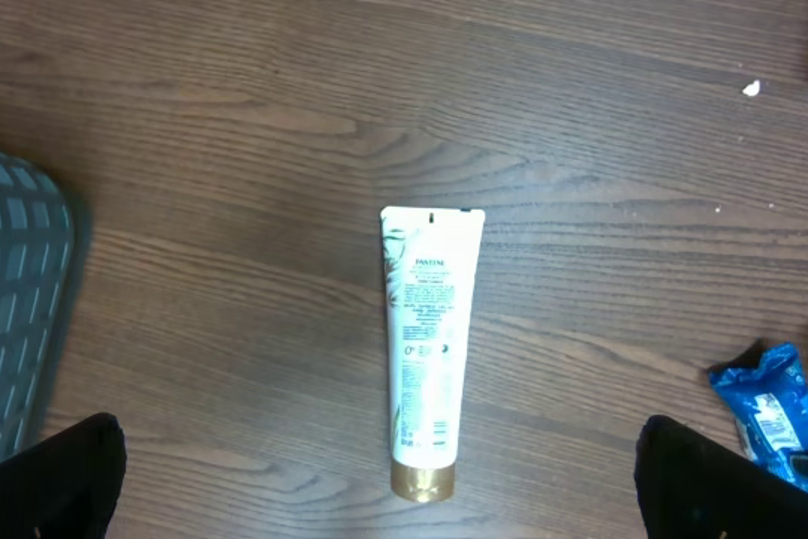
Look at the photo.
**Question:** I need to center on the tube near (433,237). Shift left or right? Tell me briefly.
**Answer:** Easy: right.

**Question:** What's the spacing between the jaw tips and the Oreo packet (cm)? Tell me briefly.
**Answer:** 37.2 centimeters from the fingertips.

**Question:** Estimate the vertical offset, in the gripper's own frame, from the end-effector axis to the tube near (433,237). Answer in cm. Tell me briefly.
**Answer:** Move the gripper 6.5 centimeters down.

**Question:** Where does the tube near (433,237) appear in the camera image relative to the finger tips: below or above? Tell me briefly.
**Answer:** In the camera image, the tube near (433,237) is above the finger tips.

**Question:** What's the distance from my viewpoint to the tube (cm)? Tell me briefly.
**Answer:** Estimated at 36.4 centimeters.

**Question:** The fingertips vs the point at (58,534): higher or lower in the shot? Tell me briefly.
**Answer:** The fingertips are higher in the shot.

